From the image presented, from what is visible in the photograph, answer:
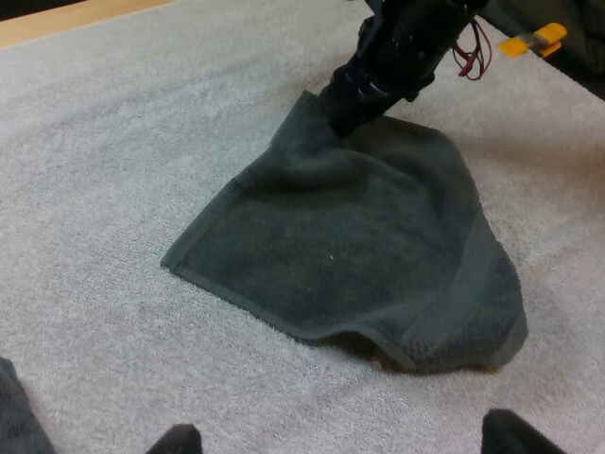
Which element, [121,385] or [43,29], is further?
[43,29]

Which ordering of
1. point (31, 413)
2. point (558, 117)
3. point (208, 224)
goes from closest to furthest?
point (31, 413) → point (208, 224) → point (558, 117)

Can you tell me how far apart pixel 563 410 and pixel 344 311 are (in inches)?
6.40

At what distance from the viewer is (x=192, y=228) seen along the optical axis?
428 mm

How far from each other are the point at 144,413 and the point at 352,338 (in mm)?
143

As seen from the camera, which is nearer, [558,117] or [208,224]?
[208,224]

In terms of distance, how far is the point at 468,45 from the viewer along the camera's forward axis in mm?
645

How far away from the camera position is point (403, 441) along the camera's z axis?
14.40 inches

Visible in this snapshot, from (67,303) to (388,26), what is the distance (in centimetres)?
29.2

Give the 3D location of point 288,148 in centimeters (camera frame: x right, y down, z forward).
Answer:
(-2.3, -7.5, 49.1)

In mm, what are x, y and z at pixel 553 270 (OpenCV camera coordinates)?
(191, 28, 466)

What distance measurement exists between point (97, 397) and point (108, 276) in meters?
0.084

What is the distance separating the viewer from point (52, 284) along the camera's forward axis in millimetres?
381

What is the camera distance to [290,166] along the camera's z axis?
477 millimetres

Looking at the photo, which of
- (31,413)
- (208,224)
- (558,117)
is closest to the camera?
(31,413)

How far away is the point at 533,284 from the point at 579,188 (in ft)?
0.423

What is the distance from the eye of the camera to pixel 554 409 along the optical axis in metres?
0.395

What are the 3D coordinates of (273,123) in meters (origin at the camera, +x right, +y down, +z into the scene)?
(-0.037, -0.100, 0.510)

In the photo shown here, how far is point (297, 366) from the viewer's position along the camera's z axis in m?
0.382

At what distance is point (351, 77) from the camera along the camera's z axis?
0.460m

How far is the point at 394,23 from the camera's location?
1.357ft

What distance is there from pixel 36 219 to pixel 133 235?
0.216 ft

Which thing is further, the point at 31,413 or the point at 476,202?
the point at 476,202
